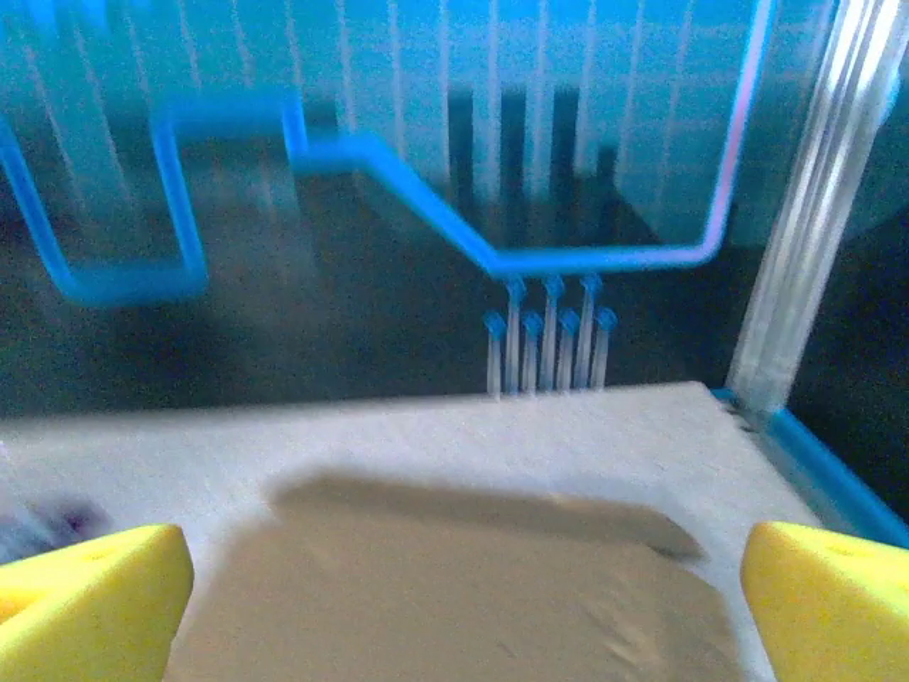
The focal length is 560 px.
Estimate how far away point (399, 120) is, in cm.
44.2
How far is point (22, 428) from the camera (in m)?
0.547
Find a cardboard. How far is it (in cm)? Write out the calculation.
Location: (377, 581)
Opposite edges: (216, 579), (698, 579)
Apparent span = 698 - 216 = 482 px
Real span ≈ 34.5 cm
Depth = focal length · real span / apparent span = 560 · 34.5 / 482 = 40.1 cm
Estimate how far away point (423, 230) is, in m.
0.489
